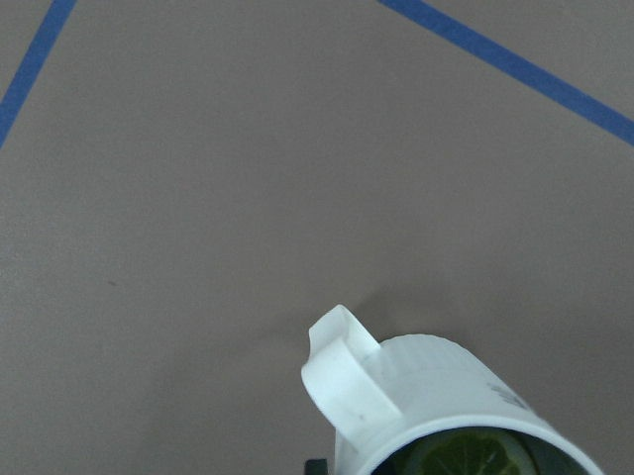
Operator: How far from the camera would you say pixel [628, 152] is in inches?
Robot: 8.4 inches
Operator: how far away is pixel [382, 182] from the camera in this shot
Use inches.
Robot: 8.5 inches
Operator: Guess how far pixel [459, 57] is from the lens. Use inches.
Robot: 8.4 inches
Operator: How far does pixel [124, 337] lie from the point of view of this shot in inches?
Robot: 8.8 inches
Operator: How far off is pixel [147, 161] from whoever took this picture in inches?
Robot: 8.6 inches
